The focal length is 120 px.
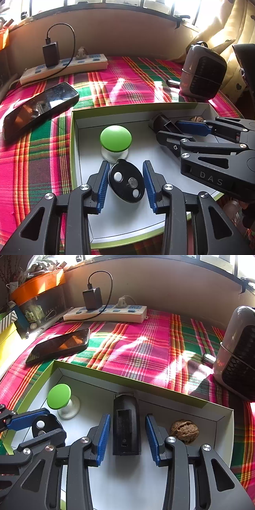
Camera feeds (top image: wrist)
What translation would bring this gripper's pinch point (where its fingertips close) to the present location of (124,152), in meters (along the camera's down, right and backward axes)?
(-0.011, -0.001, -0.016)

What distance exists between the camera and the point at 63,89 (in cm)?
20.5

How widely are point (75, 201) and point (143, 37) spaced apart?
0.53 m

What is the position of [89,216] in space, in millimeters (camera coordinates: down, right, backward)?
(90, -39, -94)

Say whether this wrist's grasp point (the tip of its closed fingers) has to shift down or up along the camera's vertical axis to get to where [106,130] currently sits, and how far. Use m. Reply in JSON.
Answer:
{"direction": "up", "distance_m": 0.038}

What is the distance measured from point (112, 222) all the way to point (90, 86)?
23.9 centimetres

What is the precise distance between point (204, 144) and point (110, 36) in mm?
458

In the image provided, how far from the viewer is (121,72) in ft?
0.98

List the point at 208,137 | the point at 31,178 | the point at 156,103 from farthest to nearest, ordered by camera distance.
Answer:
the point at 208,137, the point at 156,103, the point at 31,178

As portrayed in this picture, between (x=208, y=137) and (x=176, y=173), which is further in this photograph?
(x=208, y=137)

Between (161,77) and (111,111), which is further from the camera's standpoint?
(161,77)

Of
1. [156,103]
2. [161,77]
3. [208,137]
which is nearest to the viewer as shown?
[156,103]

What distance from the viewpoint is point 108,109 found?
0.496ft

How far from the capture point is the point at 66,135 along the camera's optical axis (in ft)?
0.51

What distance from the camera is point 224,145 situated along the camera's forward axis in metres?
0.08

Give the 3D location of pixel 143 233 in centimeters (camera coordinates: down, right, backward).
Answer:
(8.7, 1.4, -7.0)

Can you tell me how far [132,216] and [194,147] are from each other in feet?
0.31

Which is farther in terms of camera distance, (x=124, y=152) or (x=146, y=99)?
(x=146, y=99)

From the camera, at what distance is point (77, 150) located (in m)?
0.13

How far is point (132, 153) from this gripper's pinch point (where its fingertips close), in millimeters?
24

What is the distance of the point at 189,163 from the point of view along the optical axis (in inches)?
3.18

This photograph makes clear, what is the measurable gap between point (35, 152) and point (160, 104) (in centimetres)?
19.2

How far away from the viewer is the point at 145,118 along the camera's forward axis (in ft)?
0.60

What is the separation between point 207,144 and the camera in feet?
0.30

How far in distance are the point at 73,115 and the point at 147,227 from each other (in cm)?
15.2

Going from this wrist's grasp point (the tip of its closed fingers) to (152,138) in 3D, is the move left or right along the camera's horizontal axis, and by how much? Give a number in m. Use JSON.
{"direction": "right", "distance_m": 0.038}

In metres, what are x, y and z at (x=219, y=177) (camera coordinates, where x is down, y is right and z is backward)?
(0.032, 0.062, -0.058)
